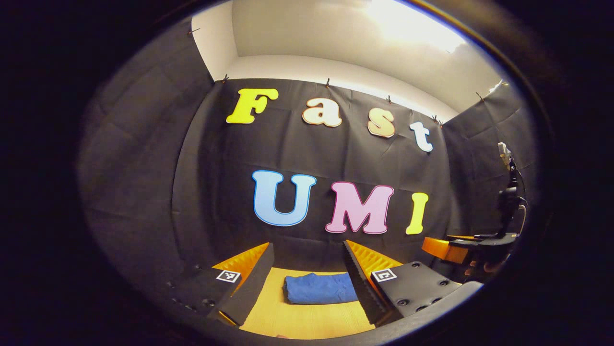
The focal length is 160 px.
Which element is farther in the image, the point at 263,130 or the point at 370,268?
the point at 263,130

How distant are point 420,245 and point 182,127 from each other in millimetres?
1718

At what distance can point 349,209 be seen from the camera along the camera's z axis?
721 mm

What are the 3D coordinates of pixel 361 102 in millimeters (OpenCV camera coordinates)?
(335, -520, 786)

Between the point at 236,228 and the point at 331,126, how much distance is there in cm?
78.4

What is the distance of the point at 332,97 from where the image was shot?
0.78 metres

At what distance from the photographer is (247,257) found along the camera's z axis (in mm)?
111

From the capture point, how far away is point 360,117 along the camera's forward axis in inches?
30.42

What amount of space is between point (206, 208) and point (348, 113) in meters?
0.99

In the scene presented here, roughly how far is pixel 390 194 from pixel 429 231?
460 millimetres

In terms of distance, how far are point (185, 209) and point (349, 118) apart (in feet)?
3.50

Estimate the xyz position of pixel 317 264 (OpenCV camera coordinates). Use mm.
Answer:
(61, 522, 692)

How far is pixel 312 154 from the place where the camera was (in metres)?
0.74

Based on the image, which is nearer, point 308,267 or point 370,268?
point 370,268

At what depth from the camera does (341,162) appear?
741 millimetres

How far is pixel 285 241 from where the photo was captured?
70.3 centimetres

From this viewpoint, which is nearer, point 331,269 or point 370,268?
point 370,268

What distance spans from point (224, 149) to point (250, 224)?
0.48m

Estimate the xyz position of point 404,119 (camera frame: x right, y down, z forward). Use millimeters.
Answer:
(629, -425, 775)

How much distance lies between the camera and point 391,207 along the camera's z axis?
722 mm

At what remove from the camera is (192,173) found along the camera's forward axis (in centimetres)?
66.8
